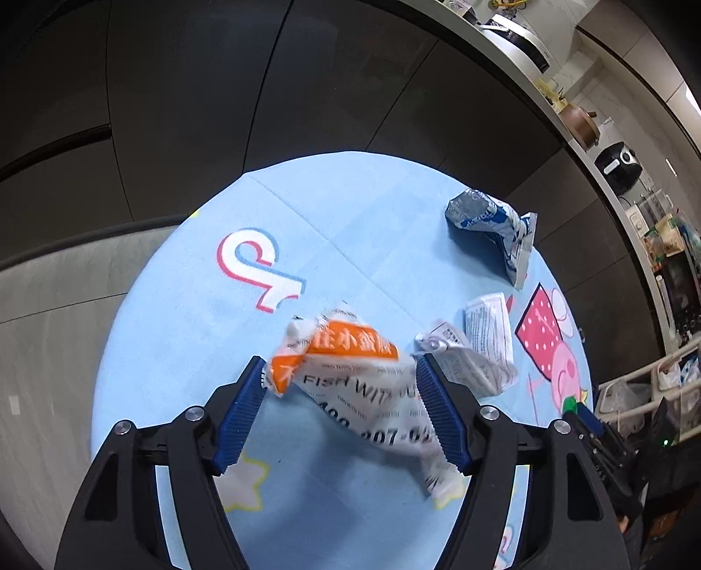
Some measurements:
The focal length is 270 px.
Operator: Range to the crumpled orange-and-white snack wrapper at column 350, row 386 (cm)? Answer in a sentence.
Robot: The crumpled orange-and-white snack wrapper at column 350, row 386 has a depth from the camera of 10.9 centimetres.
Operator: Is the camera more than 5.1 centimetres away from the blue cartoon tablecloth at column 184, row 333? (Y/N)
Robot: Y
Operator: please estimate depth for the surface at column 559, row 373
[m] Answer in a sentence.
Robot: From the viewpoint of this photo, the surface at column 559, row 373 is 0.237 metres away.
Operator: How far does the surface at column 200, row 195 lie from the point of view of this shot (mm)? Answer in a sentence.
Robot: The range from the camera to the surface at column 200, row 195 is 639 millimetres.
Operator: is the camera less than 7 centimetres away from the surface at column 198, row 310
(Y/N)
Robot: N
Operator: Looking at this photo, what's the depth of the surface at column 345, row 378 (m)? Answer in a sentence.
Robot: The distance from the camera to the surface at column 345, row 378 is 0.107 metres.
